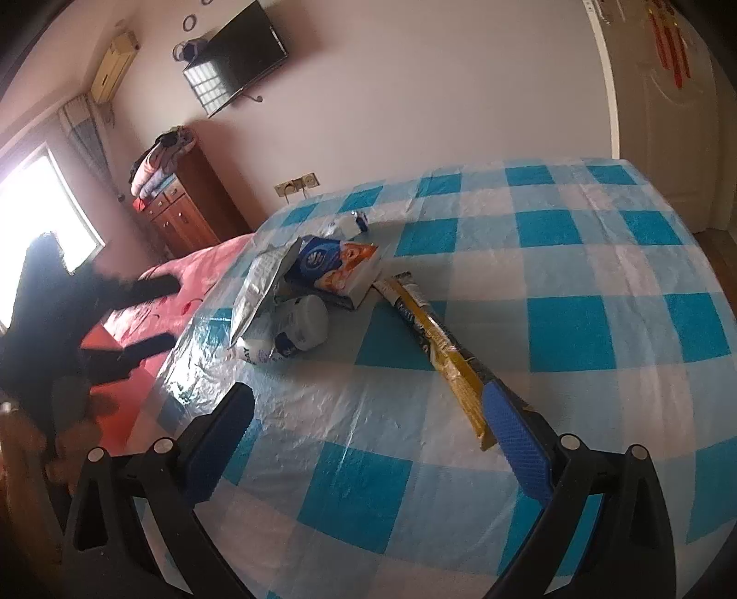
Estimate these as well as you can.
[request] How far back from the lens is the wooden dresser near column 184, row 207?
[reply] 65.4in.
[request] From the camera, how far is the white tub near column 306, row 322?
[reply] 7.8in.
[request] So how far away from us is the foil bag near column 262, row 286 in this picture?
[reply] 8.3in.
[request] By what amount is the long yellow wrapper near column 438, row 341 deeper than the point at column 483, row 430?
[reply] 1.3in.
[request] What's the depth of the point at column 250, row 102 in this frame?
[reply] 48.2in.
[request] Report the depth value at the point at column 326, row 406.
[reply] 7.0in.
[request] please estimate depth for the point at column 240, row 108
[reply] 49.8in.
